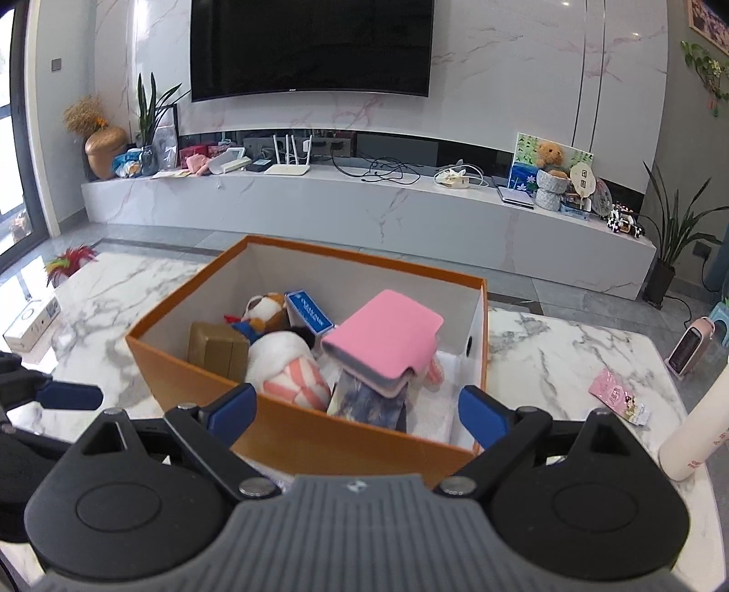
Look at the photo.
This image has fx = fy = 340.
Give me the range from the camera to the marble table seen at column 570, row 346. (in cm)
The marble table seen at column 570, row 346 sits about 42.3 cm away.
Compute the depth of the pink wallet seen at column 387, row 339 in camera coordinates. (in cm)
That's 27.7 cm.
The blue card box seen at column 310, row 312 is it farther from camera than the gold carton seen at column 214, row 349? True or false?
True
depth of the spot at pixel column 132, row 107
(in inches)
It's roughly 56.8 in from the lens.
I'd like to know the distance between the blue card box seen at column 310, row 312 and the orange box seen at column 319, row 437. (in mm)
Approximately 189 mm.
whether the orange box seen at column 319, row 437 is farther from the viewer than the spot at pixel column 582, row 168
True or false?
False
